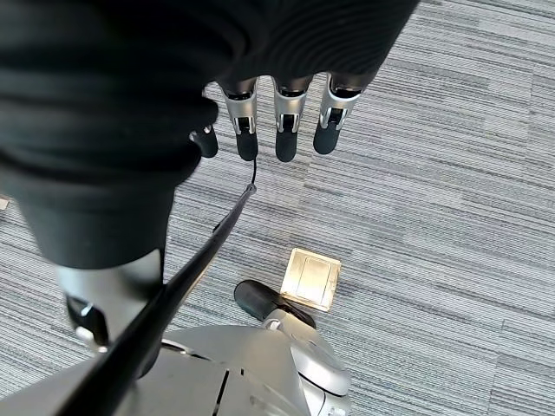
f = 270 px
Find which of the point at x=15, y=276 and the point at x=393, y=378 lies farther from the camera.
[A] the point at x=15, y=276 [B] the point at x=393, y=378
A
checking depth order, the point at x=489, y=169 or the point at x=174, y=282 nearer the camera?
[A] the point at x=174, y=282 [B] the point at x=489, y=169
A
Distance between the point at x=489, y=169 and the point at x=15, y=276 please
[A] 613mm [B] 3326mm [C] 1893mm [D] 1078mm
D
depth from camera for the point at x=536, y=236
[A] 545mm [B] 883mm
A
how far away is the point at x=158, y=373 from the camera in this shot
[A] 112mm [B] 182mm [C] 70mm
A
